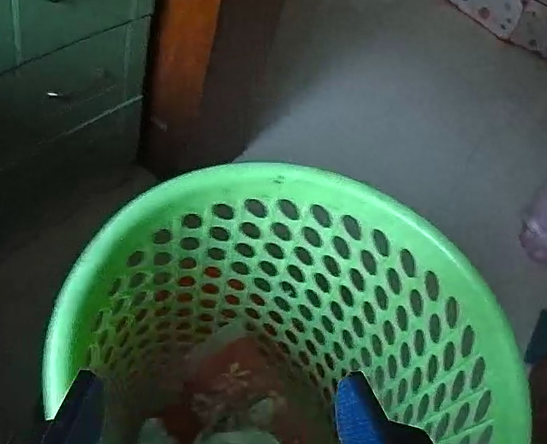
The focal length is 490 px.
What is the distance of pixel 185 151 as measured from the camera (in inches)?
47.66

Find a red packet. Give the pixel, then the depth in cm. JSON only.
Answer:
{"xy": [234, 388], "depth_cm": 35.0}

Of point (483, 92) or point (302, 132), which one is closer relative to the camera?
point (302, 132)

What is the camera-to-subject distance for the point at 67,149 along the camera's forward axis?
986mm

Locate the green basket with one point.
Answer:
(289, 380)

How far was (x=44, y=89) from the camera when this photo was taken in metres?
0.825

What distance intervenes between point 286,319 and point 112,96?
788 millimetres

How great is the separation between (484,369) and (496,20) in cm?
352.2

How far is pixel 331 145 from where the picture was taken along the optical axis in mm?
1639

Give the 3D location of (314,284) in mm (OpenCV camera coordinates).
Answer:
(32, 48, 381)

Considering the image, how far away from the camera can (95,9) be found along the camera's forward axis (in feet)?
2.649

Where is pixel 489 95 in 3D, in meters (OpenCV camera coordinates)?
(1.147, -0.674, 2.351)

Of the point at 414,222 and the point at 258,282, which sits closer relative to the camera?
the point at 414,222

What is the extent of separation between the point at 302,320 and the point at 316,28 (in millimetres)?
2124

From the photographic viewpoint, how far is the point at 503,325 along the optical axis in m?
0.282

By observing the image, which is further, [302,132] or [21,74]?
[302,132]

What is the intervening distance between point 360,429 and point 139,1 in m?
0.966

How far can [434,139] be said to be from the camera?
1.861 meters

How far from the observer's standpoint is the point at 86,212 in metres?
1.178
